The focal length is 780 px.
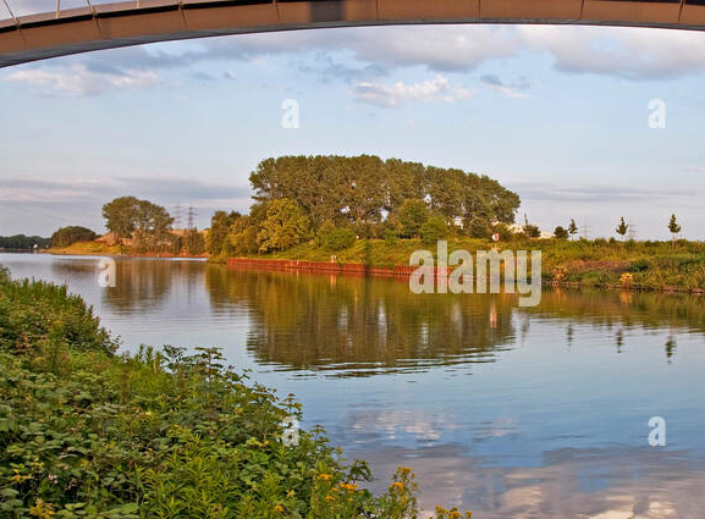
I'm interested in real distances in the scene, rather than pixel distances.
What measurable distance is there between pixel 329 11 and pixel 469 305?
26.0 meters

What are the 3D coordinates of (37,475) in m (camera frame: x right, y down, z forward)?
(-2.45, 1.73, 6.54)

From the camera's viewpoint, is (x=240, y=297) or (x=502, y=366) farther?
(x=240, y=297)

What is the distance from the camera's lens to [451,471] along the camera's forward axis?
11725 mm

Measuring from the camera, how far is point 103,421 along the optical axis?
8635 mm

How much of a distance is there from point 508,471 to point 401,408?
4.77 m

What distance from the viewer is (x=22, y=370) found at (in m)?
10.1

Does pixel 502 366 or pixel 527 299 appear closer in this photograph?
pixel 502 366

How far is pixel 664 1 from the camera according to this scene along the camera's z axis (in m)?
21.8

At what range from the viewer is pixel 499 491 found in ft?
35.6

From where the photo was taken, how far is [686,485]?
11018 mm

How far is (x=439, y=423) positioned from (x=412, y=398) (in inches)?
93.6

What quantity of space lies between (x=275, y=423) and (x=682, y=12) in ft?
59.5

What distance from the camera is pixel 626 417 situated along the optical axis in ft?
51.7

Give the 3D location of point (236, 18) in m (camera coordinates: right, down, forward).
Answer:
(-3.26, -7.06, 24.93)

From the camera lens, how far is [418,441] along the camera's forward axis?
1364cm

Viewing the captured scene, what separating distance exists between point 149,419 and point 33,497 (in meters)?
2.67

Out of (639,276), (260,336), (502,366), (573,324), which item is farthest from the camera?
(639,276)

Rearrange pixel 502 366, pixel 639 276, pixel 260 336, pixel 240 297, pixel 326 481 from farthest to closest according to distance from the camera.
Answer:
1. pixel 639 276
2. pixel 240 297
3. pixel 260 336
4. pixel 502 366
5. pixel 326 481

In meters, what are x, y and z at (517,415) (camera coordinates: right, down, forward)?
(3.47, 3.29, 15.90)

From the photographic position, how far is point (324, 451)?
9690mm

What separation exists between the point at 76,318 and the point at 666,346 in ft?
63.2

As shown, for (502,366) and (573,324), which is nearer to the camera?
(502,366)
